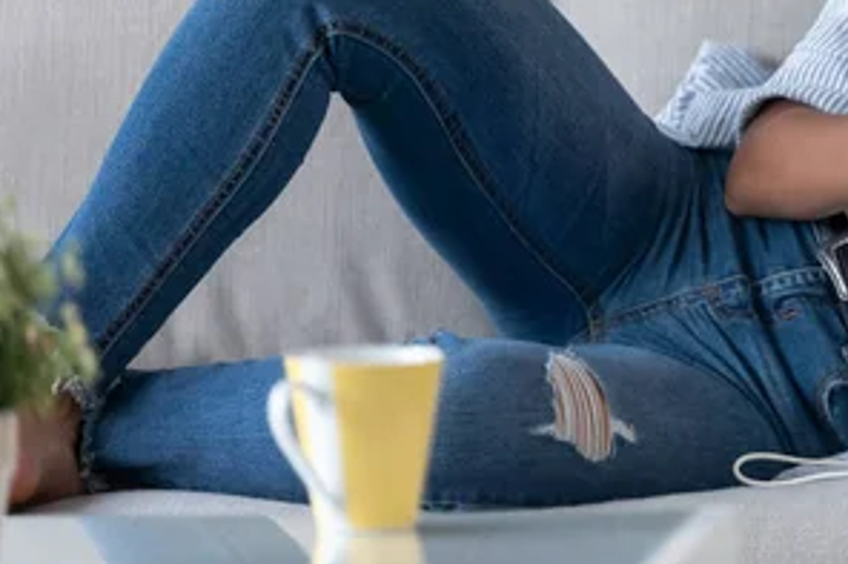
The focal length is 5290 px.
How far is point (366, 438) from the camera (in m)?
2.647
